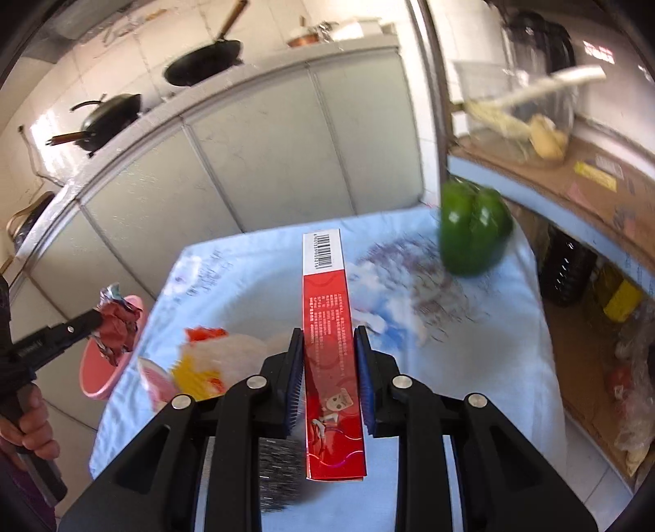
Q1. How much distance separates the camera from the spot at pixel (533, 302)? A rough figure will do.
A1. 17 cm.

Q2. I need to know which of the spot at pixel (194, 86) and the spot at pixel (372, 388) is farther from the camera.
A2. The spot at pixel (194, 86).

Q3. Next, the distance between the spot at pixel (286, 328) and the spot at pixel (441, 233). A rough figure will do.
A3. 18 cm.

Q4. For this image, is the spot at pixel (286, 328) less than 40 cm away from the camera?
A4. Yes.

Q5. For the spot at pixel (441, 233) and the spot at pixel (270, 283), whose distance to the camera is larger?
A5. The spot at pixel (270, 283).

